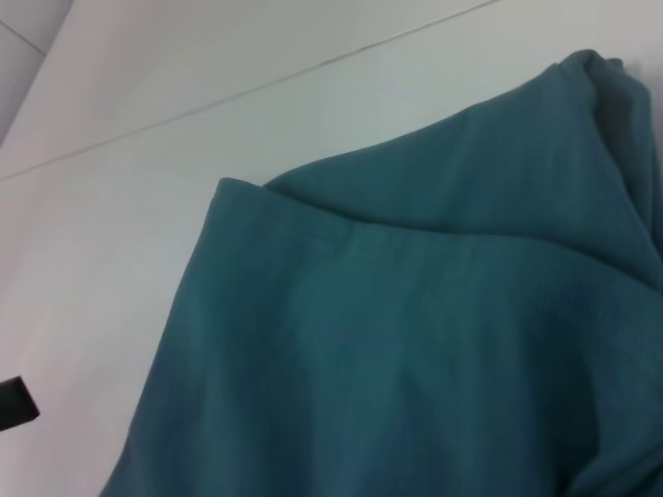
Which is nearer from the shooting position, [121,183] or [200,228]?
[200,228]

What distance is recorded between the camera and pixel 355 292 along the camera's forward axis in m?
0.30

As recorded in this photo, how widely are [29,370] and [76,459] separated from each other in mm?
126

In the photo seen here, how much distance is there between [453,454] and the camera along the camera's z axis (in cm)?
23.5

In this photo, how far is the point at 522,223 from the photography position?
0.27 meters

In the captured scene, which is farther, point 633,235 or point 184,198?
point 184,198

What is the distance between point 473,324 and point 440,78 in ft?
0.50

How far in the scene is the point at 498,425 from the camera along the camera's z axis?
0.752ft

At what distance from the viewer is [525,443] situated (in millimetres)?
220

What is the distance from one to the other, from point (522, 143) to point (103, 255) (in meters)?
0.35

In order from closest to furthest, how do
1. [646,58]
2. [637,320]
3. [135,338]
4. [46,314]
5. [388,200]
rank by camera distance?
1. [637,320]
2. [646,58]
3. [388,200]
4. [135,338]
5. [46,314]

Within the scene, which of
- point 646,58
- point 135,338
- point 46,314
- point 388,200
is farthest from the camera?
point 46,314

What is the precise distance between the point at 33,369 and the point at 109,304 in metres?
0.09

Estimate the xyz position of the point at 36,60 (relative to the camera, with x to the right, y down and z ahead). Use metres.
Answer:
(-0.426, -0.270, 0.899)

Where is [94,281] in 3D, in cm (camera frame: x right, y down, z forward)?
(-18.7, 2.3, 48.8)

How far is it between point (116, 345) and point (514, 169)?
28.8 centimetres

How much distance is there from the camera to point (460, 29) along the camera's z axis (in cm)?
35.2

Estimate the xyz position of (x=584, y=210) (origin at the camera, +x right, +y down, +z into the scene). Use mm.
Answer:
(98, -16, 249)

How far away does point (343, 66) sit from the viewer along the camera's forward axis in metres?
0.41

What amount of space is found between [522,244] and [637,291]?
52 millimetres

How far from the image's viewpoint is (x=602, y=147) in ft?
0.85

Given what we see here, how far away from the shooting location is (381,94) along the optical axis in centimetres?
36.9

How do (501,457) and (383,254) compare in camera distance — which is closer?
(501,457)
